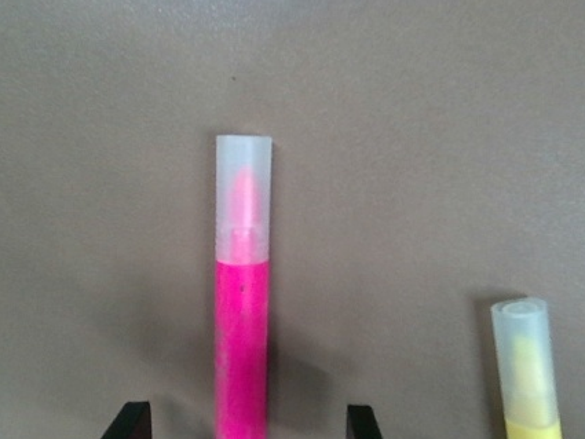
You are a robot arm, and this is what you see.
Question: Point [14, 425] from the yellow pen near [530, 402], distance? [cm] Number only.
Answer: 15.9

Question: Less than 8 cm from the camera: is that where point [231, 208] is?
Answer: No

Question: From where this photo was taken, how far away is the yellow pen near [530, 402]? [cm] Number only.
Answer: 15.2

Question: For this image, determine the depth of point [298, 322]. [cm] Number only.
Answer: 16.0

